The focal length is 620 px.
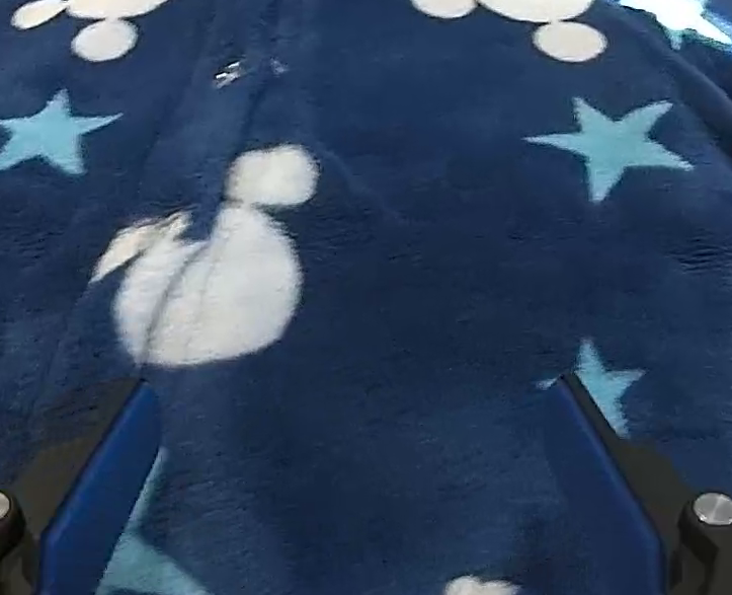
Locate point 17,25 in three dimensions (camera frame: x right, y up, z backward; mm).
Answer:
(-164, 123, -238)

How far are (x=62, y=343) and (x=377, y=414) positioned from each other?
79 millimetres

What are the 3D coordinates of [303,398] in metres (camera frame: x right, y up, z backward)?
(-0.014, -0.023, -0.142)

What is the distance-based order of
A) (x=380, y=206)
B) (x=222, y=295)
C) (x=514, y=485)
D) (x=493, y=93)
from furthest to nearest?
1. (x=493, y=93)
2. (x=380, y=206)
3. (x=222, y=295)
4. (x=514, y=485)

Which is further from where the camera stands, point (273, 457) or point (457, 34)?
point (457, 34)

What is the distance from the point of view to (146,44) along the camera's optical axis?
0.760ft

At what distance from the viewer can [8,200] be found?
0.584 feet

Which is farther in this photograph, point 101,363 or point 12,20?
point 12,20

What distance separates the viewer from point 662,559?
7.0cm

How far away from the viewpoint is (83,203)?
0.180 meters

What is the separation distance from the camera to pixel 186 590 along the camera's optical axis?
0.374 feet

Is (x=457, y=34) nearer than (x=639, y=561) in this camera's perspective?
No

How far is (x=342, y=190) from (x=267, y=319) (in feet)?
0.165

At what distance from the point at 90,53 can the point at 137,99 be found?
4.2cm

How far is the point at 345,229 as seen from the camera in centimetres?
17.4

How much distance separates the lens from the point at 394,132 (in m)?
0.201

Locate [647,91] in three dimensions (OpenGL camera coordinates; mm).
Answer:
(105, 73, -204)

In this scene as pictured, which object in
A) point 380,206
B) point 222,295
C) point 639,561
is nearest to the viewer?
point 639,561

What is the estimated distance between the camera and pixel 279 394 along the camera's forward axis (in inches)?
5.59

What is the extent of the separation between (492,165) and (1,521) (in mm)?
167

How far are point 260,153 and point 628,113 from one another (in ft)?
0.422

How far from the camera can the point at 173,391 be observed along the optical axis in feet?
0.449

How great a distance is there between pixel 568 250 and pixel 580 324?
0.025 metres
